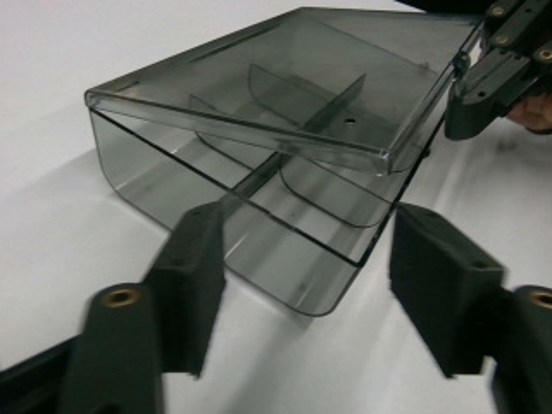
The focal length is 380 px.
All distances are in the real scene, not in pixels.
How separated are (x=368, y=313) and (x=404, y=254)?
84mm

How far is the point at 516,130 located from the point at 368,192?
190 mm

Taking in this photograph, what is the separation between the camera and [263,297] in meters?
0.160

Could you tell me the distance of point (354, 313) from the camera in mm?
163

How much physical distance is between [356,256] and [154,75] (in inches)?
5.02

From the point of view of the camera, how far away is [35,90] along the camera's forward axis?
0.735 feet

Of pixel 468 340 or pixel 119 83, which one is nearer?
pixel 468 340

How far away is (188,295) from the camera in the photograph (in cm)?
6.9

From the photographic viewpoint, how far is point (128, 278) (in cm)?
15.3

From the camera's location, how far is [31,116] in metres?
0.208

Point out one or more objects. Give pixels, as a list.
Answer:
- box [256,163]

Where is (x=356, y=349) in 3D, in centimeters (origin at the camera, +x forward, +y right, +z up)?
(15.2, 3.3, -5.8)

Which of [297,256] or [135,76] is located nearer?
[297,256]

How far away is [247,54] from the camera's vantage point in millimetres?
210

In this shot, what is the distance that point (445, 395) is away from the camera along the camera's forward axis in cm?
14.6

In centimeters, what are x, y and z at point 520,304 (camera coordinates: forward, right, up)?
(6.3, 4.1, -1.7)

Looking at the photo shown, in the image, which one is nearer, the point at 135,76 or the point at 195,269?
the point at 195,269

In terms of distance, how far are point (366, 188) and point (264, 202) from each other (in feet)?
0.207
